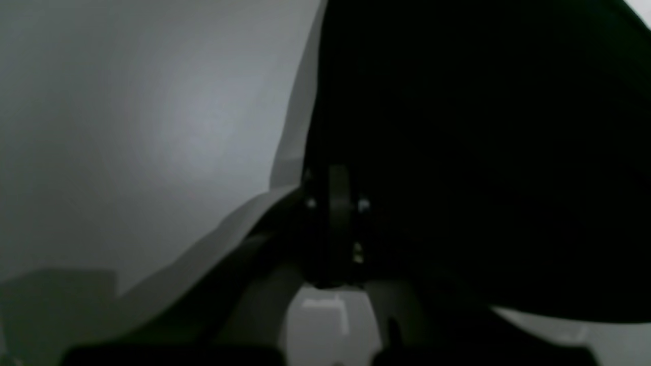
From where the picture was taken, the point at (207,259) is about 12.7 centimeters away.
From the viewpoint of this photo, the point at (96,258) is 11.6 centimeters away.
The camera is separated from the point at (177,34) by 13.4 centimeters.
Of the point at (305,35) and the point at (121,219), the one sitting further away is the point at (305,35).
In the real scene, the point at (207,259) and the point at (95,204) are separated by 5.2 centimeters, point to point.
The estimated depth of the point at (213,143) from the camera is 13.3 centimeters.
From the lens, the point at (95,204) is about 11.8 centimeters away.
